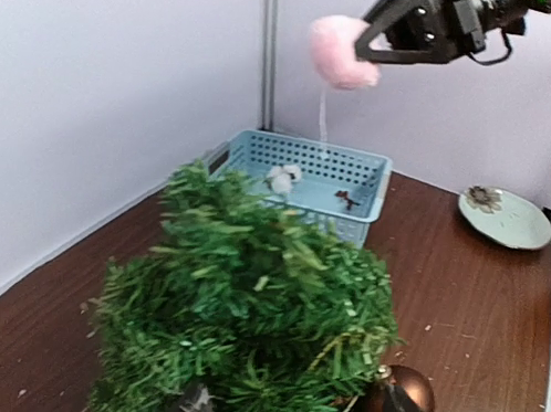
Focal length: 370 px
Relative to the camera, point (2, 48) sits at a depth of 37.6 centimetres.
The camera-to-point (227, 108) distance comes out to 82.4 centimetres.
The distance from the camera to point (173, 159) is 73.3 centimetres.
